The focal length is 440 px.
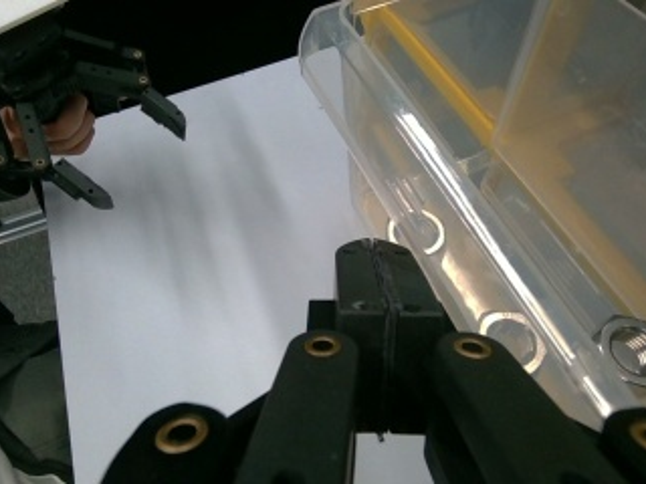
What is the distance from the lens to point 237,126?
501 millimetres

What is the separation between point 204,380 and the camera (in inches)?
14.04

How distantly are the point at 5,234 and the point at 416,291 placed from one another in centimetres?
135.6

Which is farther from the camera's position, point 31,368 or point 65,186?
point 31,368

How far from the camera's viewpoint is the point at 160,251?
42.2 centimetres

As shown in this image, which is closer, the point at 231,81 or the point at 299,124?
the point at 299,124

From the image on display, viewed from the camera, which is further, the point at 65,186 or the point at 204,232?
the point at 204,232

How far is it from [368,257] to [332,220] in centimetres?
31.3

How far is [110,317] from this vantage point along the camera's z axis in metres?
0.389

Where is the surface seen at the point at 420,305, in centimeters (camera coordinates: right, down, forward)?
(1.9, 1.2, 8.4)

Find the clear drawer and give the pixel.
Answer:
(544, 192)

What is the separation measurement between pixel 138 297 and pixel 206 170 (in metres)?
0.152

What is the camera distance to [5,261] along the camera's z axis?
1.133 m

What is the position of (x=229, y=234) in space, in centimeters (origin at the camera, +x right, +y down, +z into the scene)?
(-9.1, -0.7, 42.8)

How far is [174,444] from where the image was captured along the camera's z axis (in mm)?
55

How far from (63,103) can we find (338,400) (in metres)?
0.362

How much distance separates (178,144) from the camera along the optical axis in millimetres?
491

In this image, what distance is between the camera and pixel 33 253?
1139 mm
